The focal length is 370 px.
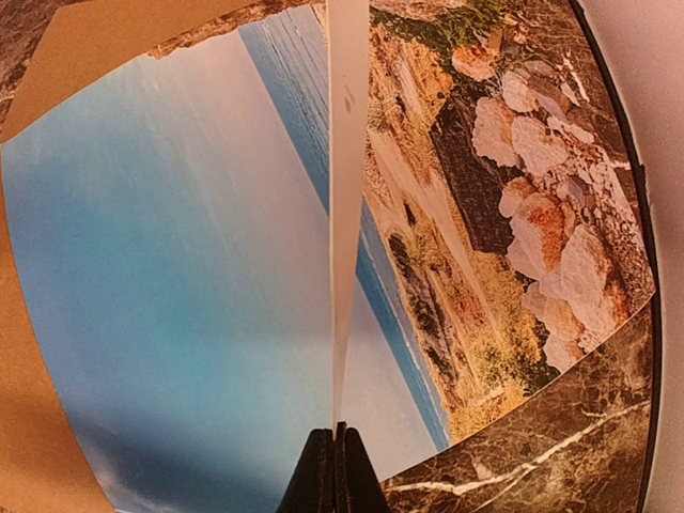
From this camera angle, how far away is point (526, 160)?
19.8 cm

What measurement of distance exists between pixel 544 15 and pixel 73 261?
38.2 centimetres

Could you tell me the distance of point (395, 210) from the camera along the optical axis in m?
0.189

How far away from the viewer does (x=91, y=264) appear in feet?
0.588

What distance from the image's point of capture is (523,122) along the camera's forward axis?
201mm

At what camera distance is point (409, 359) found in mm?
181

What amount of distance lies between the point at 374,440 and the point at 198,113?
0.206 metres

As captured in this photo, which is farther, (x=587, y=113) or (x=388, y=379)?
(x=587, y=113)

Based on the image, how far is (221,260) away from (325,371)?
0.077 m

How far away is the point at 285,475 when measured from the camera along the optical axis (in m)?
0.171

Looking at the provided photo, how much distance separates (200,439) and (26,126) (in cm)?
24.4

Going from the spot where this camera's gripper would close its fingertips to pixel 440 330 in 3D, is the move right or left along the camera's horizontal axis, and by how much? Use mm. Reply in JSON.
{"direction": "right", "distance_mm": 56}

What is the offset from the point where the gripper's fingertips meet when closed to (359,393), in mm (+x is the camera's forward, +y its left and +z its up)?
(84, -13, -18)

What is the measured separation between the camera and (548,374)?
0.181 meters

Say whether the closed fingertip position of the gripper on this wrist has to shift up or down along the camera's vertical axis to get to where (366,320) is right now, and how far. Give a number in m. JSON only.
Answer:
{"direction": "up", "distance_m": 0.020}

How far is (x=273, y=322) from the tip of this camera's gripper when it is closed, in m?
0.094

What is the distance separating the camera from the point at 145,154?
188 mm

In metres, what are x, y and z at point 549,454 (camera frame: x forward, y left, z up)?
(0.177, -0.135, -0.123)

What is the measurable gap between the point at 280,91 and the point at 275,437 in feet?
0.625

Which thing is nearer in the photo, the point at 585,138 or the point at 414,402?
the point at 414,402

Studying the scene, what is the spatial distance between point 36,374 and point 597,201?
37.9 centimetres

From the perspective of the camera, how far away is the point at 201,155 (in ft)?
0.620

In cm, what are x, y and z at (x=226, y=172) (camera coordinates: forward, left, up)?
(18.8, 5.7, 4.6)

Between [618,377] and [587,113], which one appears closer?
[618,377]

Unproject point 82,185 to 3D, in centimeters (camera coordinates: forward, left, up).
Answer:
(18.4, 15.2, 4.4)
